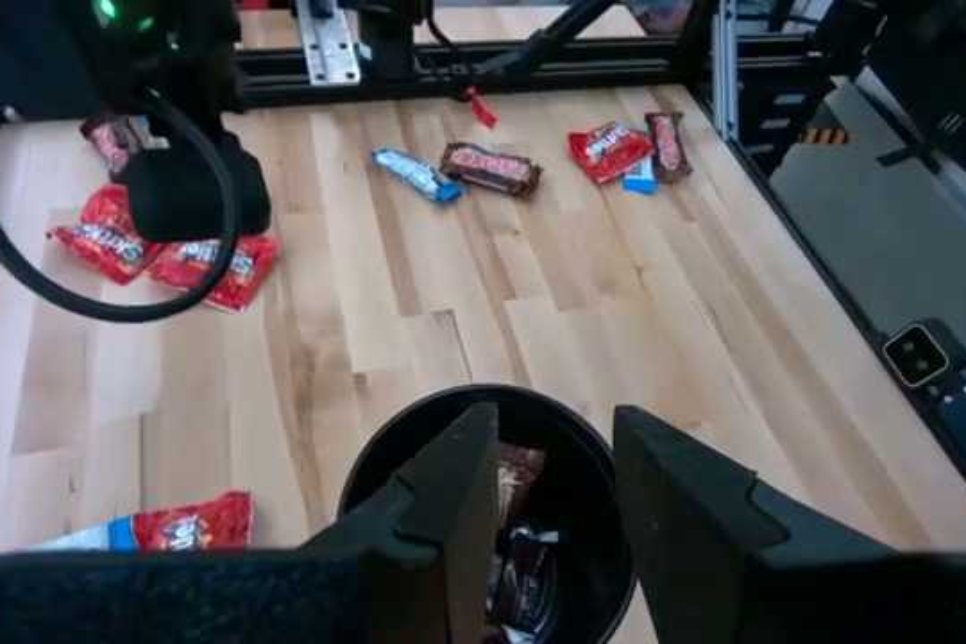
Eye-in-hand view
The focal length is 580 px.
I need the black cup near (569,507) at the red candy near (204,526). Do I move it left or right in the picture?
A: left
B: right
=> A
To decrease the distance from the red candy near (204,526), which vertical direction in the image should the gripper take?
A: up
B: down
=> B
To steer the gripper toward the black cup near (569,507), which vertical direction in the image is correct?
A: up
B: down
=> B
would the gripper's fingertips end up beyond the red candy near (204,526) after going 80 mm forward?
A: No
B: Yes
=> A
